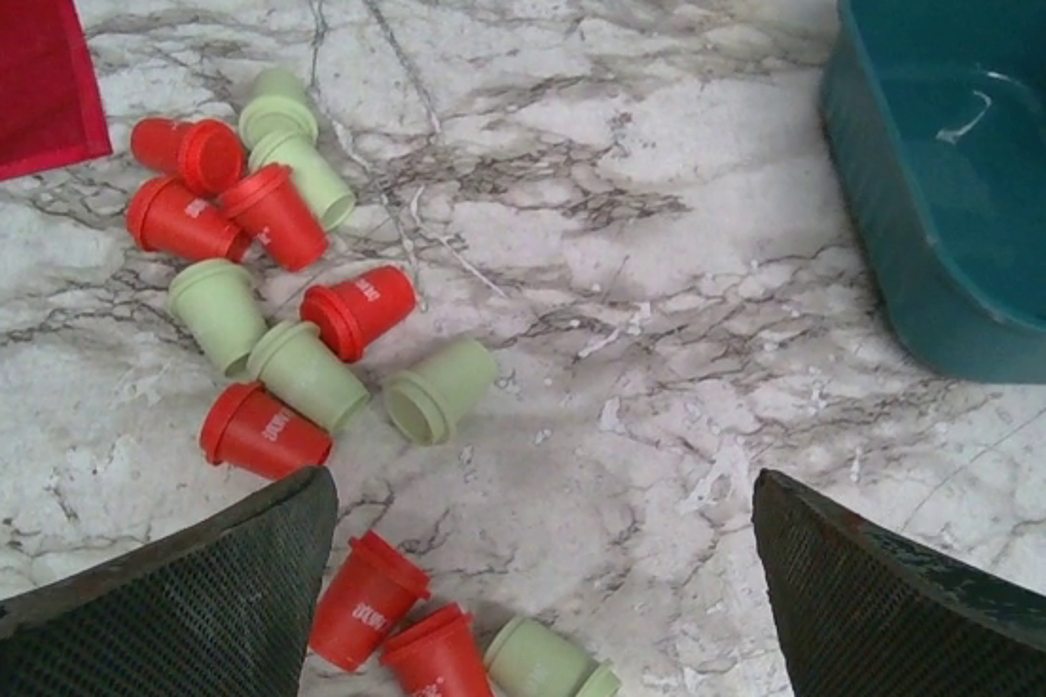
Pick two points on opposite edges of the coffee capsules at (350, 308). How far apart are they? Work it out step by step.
Actual size ~ 4.4 cm
Opposite edges: (321, 335), (396, 268)
Size in the image = sqrt((396 - 321)**2 + (335 - 268)**2) = 101 px
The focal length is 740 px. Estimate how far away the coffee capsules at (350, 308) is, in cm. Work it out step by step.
Depth = focal length * actual size / size in the image = 740 * 4.4 / 101 = 32.2 cm
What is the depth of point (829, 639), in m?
0.108
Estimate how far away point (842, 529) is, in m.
0.106
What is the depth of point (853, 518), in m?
0.110
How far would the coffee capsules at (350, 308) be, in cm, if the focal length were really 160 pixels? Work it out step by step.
Depth = focal length * actual size / size in the image = 160 * 4.4 / 101 = 7.0 cm
